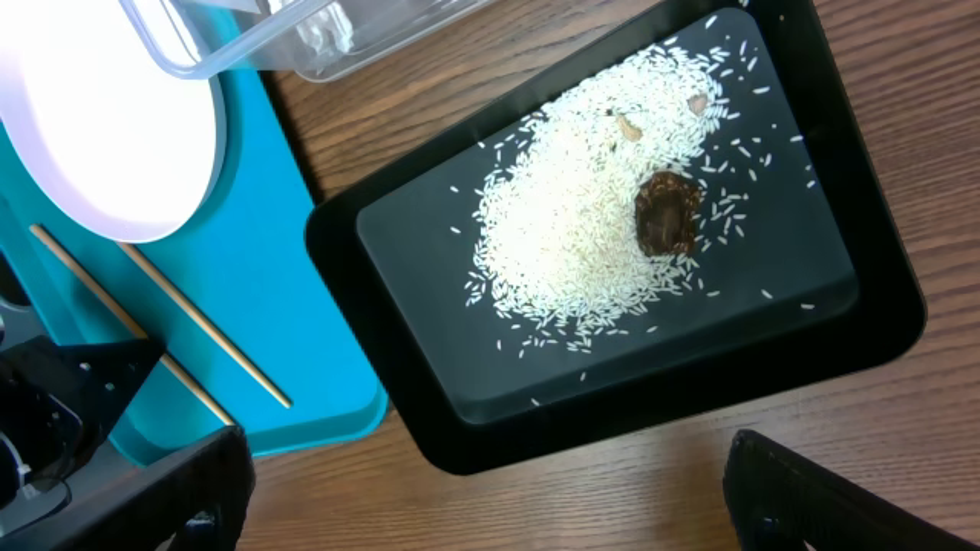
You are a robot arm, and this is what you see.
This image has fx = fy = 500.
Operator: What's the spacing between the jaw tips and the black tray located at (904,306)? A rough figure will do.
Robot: approximately 9 inches
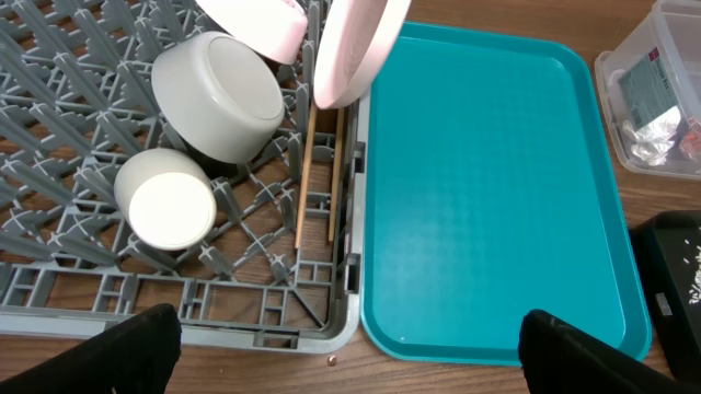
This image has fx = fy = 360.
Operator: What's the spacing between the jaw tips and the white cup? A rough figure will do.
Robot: approximately 8 inches
